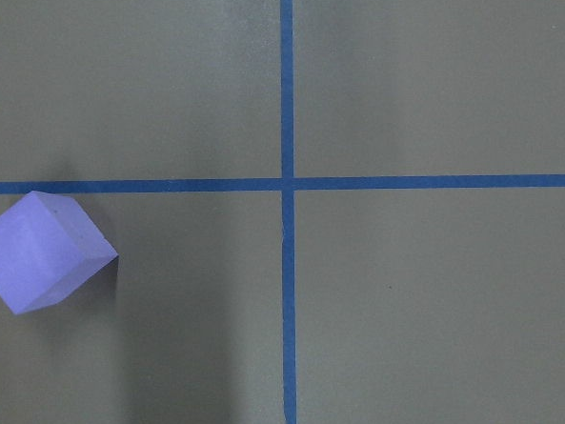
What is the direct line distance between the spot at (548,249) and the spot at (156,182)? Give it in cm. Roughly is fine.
~32 cm

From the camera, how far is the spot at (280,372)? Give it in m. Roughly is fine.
~0.35 m

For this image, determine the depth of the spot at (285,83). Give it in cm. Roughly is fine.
~36 cm

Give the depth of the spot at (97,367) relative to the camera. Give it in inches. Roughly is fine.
~14 in

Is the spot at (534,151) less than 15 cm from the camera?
no

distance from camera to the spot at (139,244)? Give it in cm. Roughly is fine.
~35 cm

